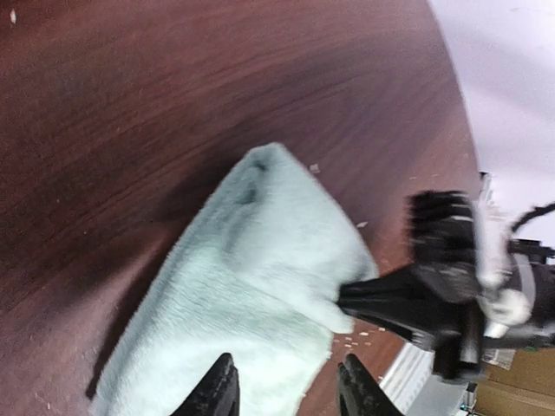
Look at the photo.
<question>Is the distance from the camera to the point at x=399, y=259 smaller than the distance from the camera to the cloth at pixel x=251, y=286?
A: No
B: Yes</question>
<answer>A</answer>
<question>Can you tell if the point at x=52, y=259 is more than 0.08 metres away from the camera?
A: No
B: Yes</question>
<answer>B</answer>
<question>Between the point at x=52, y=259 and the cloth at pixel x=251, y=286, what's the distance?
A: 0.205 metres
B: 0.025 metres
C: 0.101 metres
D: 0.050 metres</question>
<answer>C</answer>
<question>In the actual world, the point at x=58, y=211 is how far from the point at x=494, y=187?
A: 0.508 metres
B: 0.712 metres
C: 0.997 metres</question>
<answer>B</answer>
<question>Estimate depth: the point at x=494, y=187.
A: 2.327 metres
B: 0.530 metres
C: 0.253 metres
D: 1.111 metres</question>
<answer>B</answer>
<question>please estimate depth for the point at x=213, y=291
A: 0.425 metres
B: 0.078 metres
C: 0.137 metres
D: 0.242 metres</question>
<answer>C</answer>
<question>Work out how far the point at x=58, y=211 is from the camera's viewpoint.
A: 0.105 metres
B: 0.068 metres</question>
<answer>A</answer>
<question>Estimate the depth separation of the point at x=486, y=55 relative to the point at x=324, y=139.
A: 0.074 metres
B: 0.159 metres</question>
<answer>B</answer>
